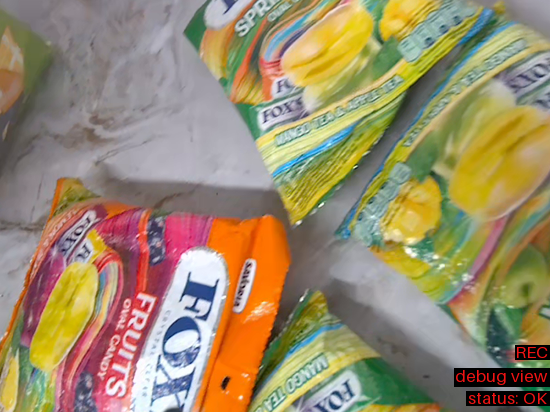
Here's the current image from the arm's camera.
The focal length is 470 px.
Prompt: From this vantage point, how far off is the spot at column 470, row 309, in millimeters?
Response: Relative to the camera, the spot at column 470, row 309 sits at a depth of 179 mm.

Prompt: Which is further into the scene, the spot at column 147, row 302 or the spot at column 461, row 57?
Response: Looking at the spot at column 147, row 302 and the spot at column 461, row 57, the one further back is the spot at column 147, row 302.

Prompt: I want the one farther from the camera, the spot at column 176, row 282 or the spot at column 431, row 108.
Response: Looking at the spot at column 176, row 282 and the spot at column 431, row 108, the one further back is the spot at column 176, row 282.

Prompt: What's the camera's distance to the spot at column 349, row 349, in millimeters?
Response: The estimated depth of the spot at column 349, row 349 from the camera is 201 mm.

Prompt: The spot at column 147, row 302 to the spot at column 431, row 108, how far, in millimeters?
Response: The Euclidean distance from the spot at column 147, row 302 to the spot at column 431, row 108 measures 163 mm.

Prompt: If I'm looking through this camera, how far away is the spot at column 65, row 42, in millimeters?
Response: Relative to the camera, the spot at column 65, row 42 sits at a depth of 376 mm.

